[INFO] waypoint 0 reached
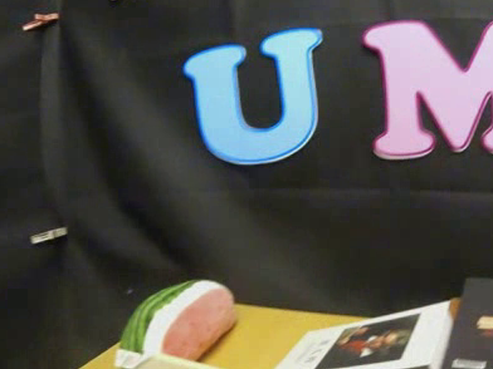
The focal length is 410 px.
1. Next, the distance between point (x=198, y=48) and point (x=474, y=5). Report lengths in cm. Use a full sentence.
The distance of point (x=198, y=48) from point (x=474, y=5) is about 61.8 cm.
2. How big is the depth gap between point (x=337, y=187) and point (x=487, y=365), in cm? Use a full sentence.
In this image, point (x=337, y=187) is behind point (x=487, y=365) by roughly 48.8 cm.
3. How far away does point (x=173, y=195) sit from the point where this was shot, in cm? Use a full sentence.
From the lens, point (x=173, y=195) is about 101.1 cm away.
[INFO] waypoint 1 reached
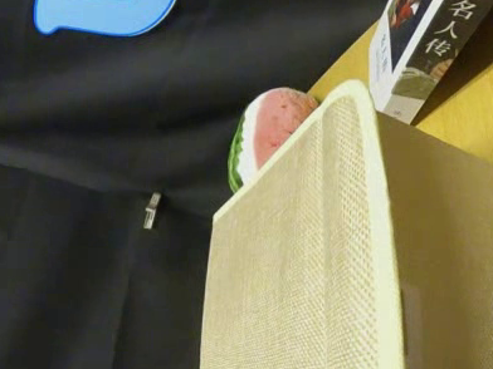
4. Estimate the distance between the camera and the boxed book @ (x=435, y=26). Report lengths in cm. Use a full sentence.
The depth of the boxed book @ (x=435, y=26) is 29.1 cm.
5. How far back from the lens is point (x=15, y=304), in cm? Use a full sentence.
Point (x=15, y=304) is at a depth of 95.2 cm.
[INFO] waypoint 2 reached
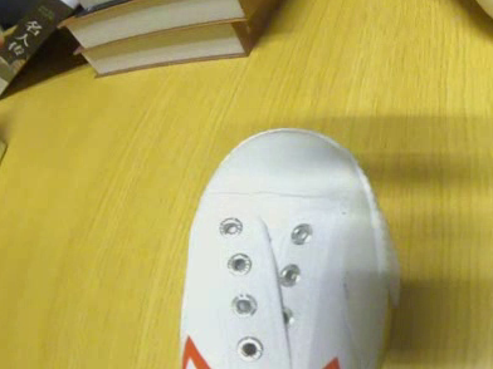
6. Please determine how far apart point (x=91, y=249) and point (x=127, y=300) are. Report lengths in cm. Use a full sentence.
The Euclidean distance from point (x=91, y=249) to point (x=127, y=300) measures 5.6 cm.
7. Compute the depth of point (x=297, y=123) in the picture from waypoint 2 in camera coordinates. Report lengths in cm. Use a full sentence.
The distance between the lens and point (x=297, y=123) in the picture from waypoint 2 is 25.4 cm.
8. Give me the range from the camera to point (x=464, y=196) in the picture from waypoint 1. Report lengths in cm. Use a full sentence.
From the lens, point (x=464, y=196) in the picture from waypoint 1 is about 20.8 cm away.
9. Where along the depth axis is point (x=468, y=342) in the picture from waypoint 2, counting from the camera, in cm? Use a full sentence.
The camera sees point (x=468, y=342) in the picture from waypoint 2 at a depth of 15.0 cm.
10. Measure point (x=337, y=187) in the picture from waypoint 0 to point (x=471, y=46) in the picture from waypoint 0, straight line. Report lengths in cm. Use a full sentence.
A string stretched from point (x=337, y=187) in the picture from waypoint 0 to point (x=471, y=46) in the picture from waypoint 0 would measure 42.9 cm.
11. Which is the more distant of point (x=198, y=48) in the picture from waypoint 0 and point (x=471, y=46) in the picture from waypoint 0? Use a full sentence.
Between point (x=471, y=46) in the picture from waypoint 0 and point (x=198, y=48) in the picture from waypoint 0, the one that lies farther from the camera is point (x=198, y=48) in the picture from waypoint 0.
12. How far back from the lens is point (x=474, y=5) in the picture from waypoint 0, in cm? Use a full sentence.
Measured from the camera, point (x=474, y=5) in the picture from waypoint 0 is 65.0 cm away.
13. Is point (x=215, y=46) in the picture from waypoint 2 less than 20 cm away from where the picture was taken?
nope
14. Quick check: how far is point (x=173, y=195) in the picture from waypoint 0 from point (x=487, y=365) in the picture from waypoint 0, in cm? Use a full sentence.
A string stretched from point (x=173, y=195) in the picture from waypoint 0 to point (x=487, y=365) in the picture from waypoint 0 would measure 81.8 cm.
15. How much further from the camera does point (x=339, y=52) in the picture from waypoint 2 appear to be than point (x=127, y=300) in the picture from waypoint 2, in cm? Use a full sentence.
The depth offset of point (x=339, y=52) in the picture from waypoint 2 relative to point (x=127, y=300) in the picture from waypoint 2 is 5.0 cm.
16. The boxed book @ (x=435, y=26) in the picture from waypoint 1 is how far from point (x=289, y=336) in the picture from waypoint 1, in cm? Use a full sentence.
The distance from point (x=289, y=336) in the picture from waypoint 1 to the boxed book @ (x=435, y=26) in the picture from waypoint 1 is 28.9 cm.
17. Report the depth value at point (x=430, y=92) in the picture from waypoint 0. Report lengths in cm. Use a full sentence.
The estimated depth of point (x=430, y=92) in the picture from waypoint 0 from the camera is 71.9 cm.
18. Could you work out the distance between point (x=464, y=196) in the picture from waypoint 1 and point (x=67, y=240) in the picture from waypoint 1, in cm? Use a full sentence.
Point (x=464, y=196) in the picture from waypoint 1 and point (x=67, y=240) in the picture from waypoint 1 are 109.5 cm apart.
